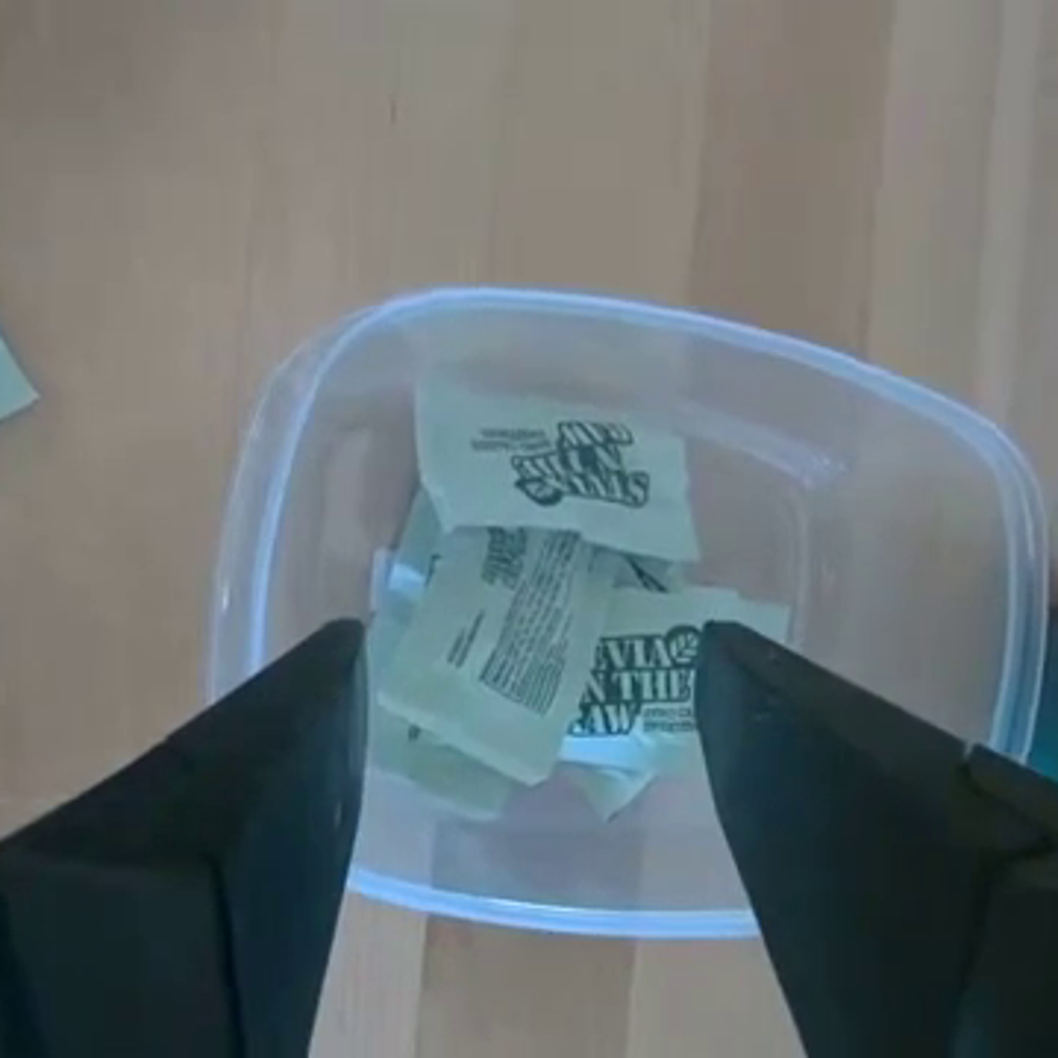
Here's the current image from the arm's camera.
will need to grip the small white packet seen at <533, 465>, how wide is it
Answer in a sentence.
The real width of the small white packet seen at <533, 465> is roughly 2.4 centimeters.

